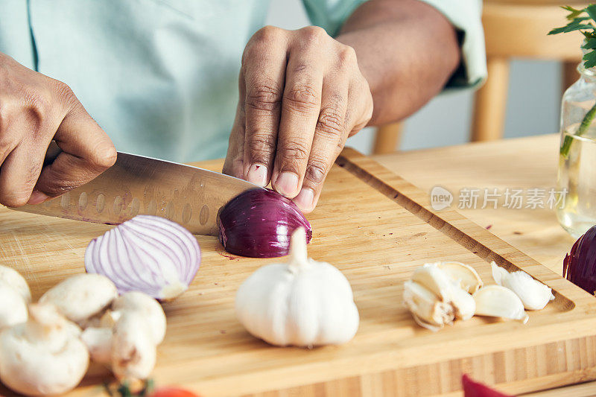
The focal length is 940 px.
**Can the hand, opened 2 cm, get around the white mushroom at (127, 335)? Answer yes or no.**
no

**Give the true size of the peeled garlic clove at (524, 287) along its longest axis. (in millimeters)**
34 mm

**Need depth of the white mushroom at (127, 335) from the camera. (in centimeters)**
38.9 cm

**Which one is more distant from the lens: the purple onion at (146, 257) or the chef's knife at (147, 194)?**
the chef's knife

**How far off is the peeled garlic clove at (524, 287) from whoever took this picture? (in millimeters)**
466 mm

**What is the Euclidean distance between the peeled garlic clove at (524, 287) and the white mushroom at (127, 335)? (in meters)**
0.198 m

